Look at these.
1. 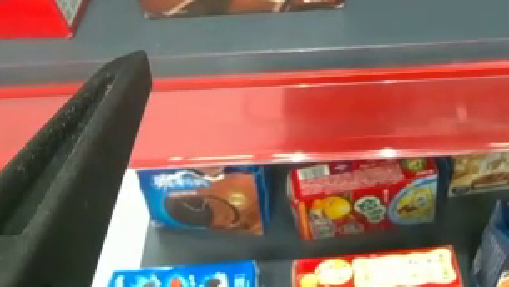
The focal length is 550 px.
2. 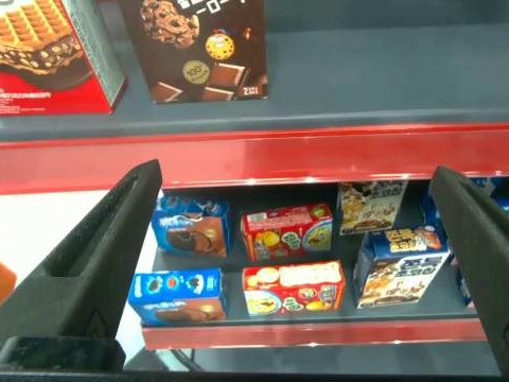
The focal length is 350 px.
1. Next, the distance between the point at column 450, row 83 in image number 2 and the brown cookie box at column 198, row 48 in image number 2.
around 0.189 meters
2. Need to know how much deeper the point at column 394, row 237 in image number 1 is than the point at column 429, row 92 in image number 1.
around 0.340 meters
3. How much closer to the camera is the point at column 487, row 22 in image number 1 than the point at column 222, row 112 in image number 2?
0.041 meters
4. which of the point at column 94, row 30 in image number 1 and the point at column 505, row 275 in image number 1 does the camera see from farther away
the point at column 505, row 275 in image number 1
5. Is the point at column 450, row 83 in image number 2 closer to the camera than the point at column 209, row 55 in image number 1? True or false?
false
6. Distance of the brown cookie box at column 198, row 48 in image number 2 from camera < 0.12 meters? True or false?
false
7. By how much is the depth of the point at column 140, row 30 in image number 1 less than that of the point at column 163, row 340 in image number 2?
0.295 meters
